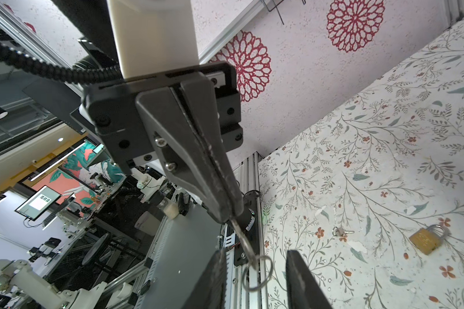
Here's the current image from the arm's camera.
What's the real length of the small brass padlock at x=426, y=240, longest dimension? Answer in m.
0.047 m

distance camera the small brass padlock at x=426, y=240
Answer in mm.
261 mm

